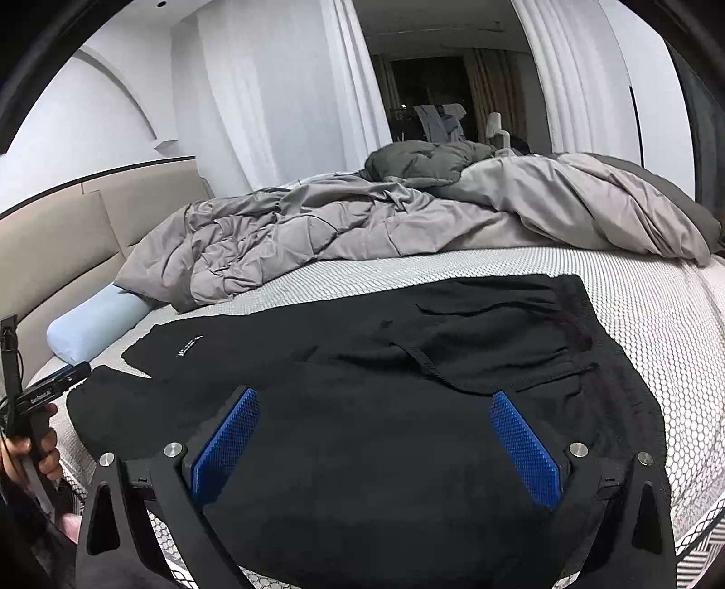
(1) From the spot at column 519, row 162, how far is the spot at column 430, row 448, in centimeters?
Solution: 63.7 cm or so.
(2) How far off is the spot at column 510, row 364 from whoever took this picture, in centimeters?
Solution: Its depth is about 23.4 cm.
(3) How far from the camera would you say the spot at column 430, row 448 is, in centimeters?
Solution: That's 18.3 cm.
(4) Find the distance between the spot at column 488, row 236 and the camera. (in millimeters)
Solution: Depth: 589 mm.
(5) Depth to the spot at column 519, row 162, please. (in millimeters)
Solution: Roughly 522 mm.
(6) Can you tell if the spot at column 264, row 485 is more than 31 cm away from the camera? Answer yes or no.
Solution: No.
